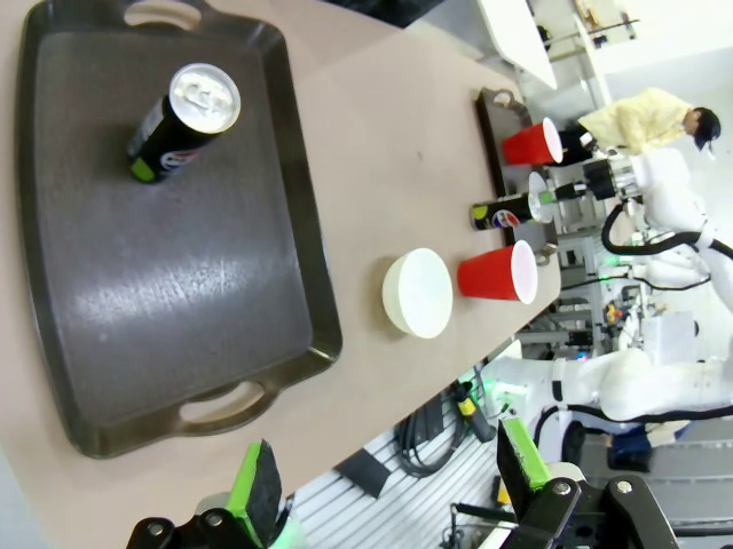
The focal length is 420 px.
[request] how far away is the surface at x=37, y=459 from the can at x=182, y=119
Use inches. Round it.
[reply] 11
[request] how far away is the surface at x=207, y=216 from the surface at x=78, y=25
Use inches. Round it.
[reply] 9
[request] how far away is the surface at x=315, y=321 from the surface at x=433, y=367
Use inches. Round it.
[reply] 10
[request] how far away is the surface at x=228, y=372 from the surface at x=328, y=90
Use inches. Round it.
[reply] 15
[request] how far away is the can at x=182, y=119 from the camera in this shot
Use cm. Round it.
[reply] 23
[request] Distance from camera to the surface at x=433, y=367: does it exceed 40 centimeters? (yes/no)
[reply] Yes.
